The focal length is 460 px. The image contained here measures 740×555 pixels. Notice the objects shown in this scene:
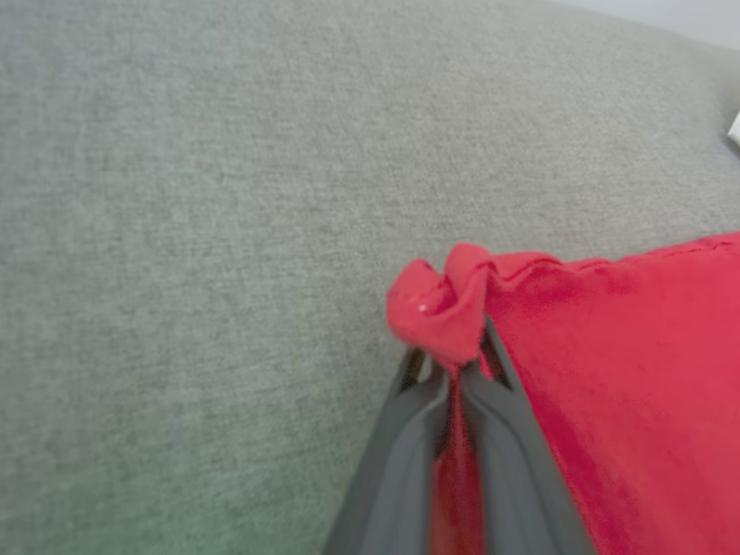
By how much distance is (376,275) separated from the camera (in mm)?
126

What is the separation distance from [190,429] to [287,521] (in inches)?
1.07

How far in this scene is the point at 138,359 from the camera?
105 millimetres

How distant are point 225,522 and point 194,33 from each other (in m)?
0.142

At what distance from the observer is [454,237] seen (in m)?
0.137

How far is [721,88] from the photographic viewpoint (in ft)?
0.769

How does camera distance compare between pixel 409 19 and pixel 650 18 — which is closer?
pixel 409 19

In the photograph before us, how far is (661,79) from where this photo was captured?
219 millimetres

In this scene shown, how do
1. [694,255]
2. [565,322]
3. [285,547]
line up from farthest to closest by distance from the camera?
[694,255] → [565,322] → [285,547]

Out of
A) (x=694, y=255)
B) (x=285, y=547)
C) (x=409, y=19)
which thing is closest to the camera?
(x=285, y=547)

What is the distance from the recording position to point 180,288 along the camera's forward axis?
0.373ft

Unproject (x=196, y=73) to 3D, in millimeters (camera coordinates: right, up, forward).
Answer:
(-52, 62, 145)

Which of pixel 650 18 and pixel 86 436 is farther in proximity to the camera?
pixel 650 18

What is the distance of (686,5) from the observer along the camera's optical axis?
50.0 cm

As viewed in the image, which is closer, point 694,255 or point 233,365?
point 233,365

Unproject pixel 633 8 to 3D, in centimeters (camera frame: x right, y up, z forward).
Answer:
(31.6, 32.6, 48.8)

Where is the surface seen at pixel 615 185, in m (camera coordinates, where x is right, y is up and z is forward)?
(0.096, 0.036, 0.166)

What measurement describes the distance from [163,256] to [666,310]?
14.8 centimetres

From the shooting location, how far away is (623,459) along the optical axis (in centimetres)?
11.3

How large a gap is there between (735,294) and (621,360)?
70mm

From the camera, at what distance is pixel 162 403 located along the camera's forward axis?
102mm

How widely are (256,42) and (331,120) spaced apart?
4.1 centimetres

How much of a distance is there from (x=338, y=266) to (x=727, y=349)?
0.434 ft
